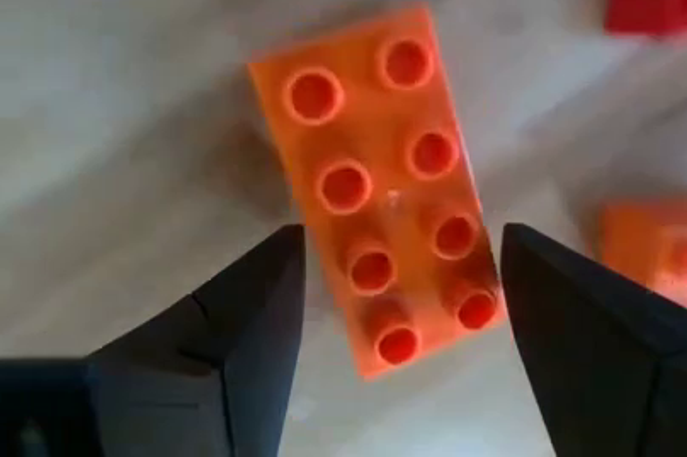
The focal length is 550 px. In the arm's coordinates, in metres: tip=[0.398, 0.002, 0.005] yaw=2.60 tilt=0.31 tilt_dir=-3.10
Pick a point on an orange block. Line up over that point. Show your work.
Orange block: at (378, 186)
Where the gripper would land: (409, 246)
Gap right in the picture ~ -0.009 m
Gap up in the picture ~ 0.015 m
Picture right, in the arm's axes = (cos(yaw), sin(yaw)) = (cos(2.60), sin(2.60)) = (-0.857, 0.516)
Picture up, in the arm's axes = (-sin(yaw), cos(yaw)) = (-0.516, -0.857)
Move = gap right * picture right + gap up * picture up = -0.009 * (-0.857, 0.516) + 0.015 * (-0.516, -0.857) = (0.000, -0.017) m
Target = tip + move = (0.398, 0.002) + (0.000, -0.017) = (0.398, -0.015) m
Length of the move = sqrt(0.000**2 + (-0.017)**2) = 0.017 m
Lined up before the move (within 0.02 m)? 0.017 < 0.02, so yes
